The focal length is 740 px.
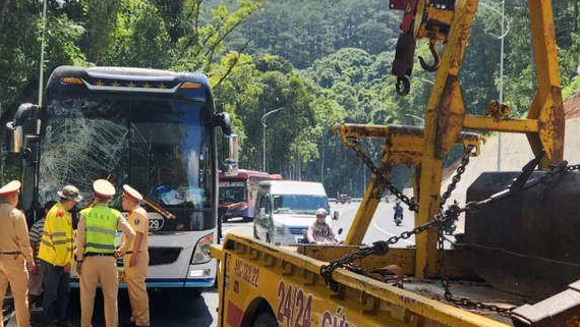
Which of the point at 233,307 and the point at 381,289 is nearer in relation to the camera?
the point at 381,289

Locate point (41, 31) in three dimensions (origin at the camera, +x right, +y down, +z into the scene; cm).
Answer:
(-665, -353, 1973)

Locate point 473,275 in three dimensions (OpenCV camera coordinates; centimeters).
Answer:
(113, 69, 465)

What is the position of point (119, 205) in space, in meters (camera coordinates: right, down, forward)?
(-2.33, 0.57, 10.02)

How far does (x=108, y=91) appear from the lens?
33.0ft

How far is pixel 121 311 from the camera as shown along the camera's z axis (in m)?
10.6

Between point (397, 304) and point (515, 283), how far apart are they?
163 cm

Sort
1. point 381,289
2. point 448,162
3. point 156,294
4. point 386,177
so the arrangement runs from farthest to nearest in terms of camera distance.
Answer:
point 448,162 → point 156,294 → point 386,177 → point 381,289

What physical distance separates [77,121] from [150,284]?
2.43 metres

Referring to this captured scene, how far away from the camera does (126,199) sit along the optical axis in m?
9.05

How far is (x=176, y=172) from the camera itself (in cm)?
1015

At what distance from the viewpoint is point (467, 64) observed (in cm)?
7577

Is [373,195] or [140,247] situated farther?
[140,247]

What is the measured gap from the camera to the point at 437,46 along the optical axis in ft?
21.6

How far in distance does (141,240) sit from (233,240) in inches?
180

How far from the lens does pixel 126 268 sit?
9.05m

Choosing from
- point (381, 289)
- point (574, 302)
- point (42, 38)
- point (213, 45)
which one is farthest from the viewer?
point (213, 45)

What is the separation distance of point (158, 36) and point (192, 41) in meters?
5.83

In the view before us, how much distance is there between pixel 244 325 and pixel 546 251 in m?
1.78

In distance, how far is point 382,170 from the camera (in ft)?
19.1

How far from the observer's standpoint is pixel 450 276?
466 centimetres

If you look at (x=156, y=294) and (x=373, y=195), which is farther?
(x=156, y=294)

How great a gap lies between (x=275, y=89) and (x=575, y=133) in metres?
43.6
